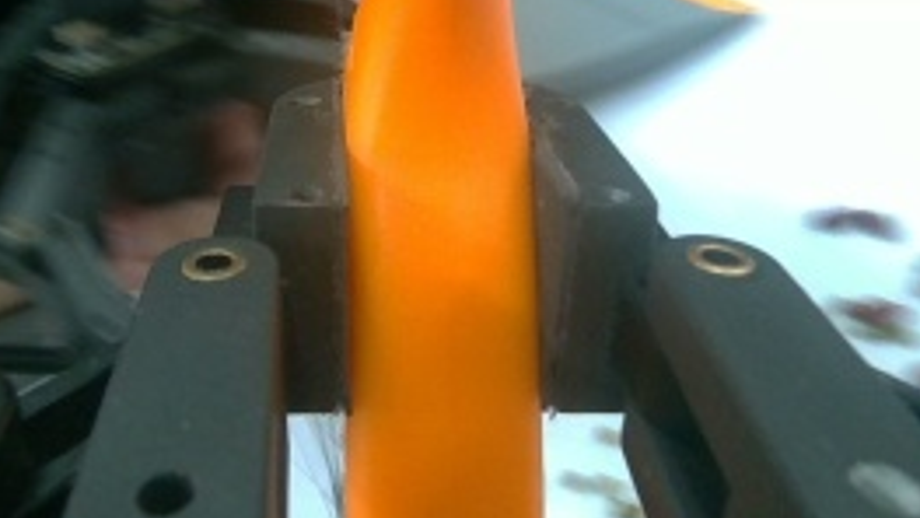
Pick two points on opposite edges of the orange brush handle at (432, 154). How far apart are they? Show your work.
Actual size ≈ 1.9 cm
Edges: (351, 154), (526, 154)
Apparent size = 526 − 351 = 175 px
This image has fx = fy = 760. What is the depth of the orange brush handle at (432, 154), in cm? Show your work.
Depth = focal length × actual size ÷ apparent size = 760 × 1.9 ÷ 175 = 8.3 cm
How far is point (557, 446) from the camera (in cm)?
24.0
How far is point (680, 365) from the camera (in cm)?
6.6
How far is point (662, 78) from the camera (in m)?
0.347
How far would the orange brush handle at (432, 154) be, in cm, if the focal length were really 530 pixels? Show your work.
Depth = focal length × actual size ÷ apparent size = 530 × 1.9 ÷ 175 = 5.8 cm
